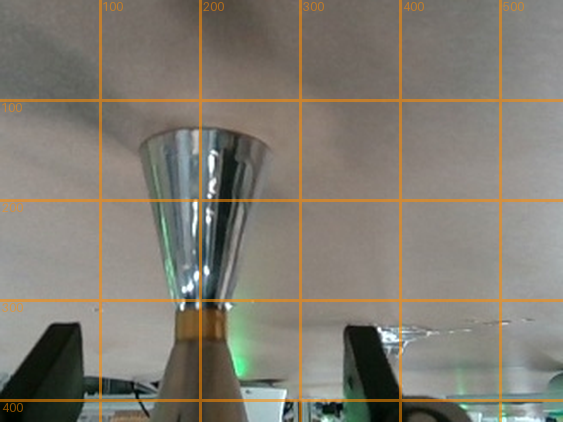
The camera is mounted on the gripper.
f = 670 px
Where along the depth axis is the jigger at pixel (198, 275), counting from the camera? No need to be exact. 7 in
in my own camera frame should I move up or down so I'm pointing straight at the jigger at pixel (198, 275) Up
